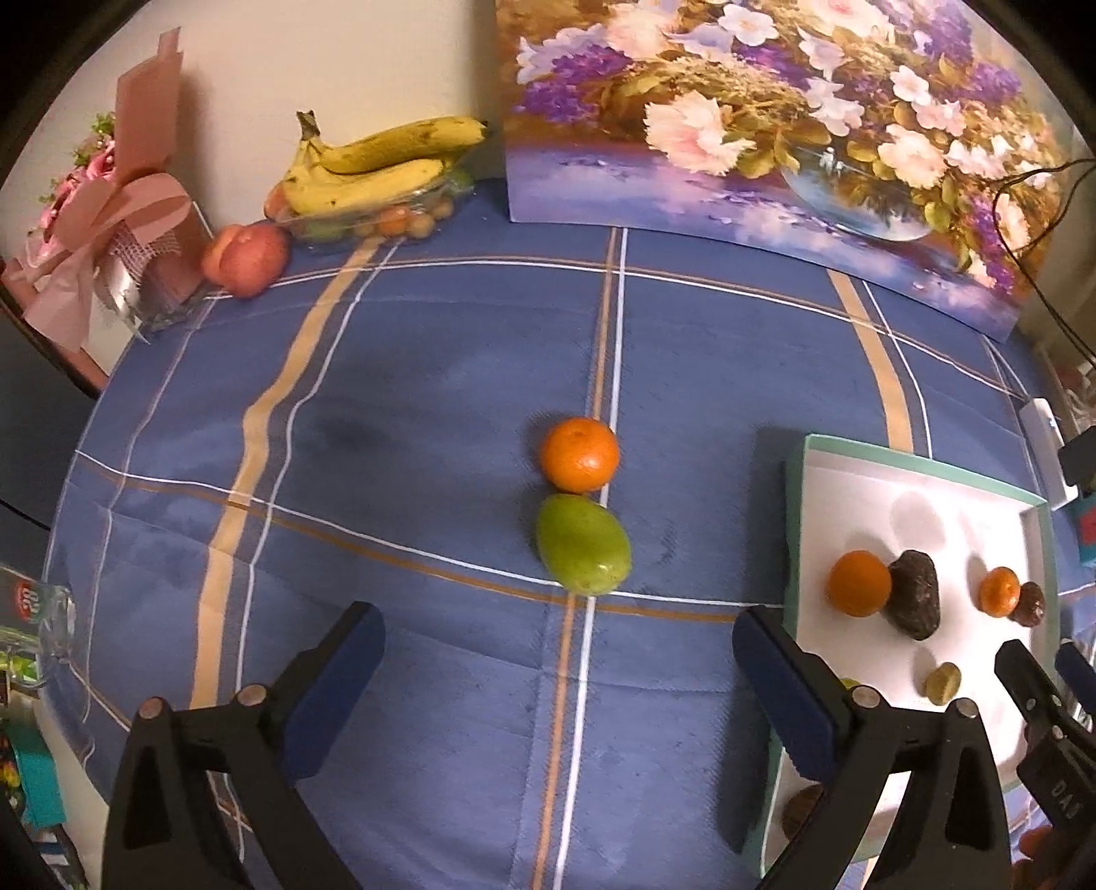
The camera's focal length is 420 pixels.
Relative to the camera, the big green fruit located at (583, 545) sits at a depth of 176 mm.
From the image, the width of the big green fruit located at (583, 545) is estimated at 49 mm.
